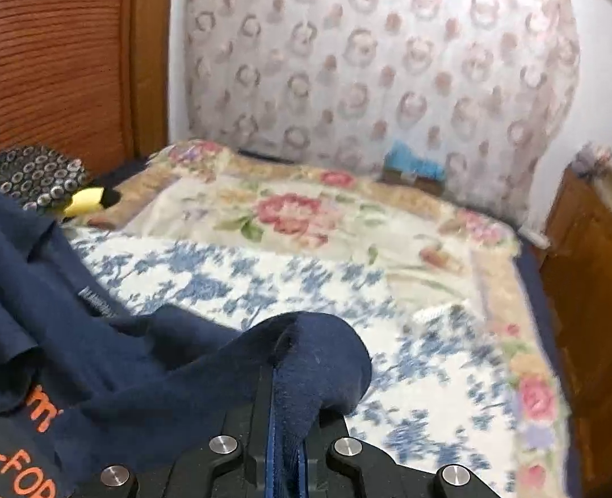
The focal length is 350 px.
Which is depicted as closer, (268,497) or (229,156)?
(268,497)

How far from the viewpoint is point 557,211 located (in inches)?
63.59

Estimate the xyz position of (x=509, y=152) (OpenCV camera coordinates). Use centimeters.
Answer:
(110.4, -54.8, 162.3)

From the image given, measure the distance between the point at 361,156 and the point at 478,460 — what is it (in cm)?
189.8

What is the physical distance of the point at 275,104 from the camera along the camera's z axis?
1948 mm

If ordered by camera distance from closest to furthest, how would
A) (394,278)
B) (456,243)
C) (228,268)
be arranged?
(228,268)
(394,278)
(456,243)

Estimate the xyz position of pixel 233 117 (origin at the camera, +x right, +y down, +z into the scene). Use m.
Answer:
(-0.441, -0.828, 2.058)

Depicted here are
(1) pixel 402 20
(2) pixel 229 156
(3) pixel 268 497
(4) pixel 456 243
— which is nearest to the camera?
(3) pixel 268 497

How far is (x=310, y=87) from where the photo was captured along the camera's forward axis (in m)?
1.841

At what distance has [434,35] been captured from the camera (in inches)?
59.25

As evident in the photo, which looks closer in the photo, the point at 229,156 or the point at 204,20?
the point at 229,156

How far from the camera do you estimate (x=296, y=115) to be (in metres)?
1.947

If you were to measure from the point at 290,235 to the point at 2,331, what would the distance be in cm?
80.7

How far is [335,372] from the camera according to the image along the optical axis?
10.4 centimetres

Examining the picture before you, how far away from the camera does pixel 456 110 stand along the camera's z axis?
5.444 ft

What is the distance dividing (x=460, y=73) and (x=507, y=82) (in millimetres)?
260

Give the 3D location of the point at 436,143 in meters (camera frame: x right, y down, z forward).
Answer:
(0.720, -0.588, 1.776)

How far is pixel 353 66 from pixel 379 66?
139 mm

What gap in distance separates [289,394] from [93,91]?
1.282 m

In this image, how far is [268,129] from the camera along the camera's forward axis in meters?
2.034

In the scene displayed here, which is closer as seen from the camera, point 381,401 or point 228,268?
point 381,401

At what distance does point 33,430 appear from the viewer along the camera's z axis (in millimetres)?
150

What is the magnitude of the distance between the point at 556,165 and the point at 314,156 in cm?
144.9
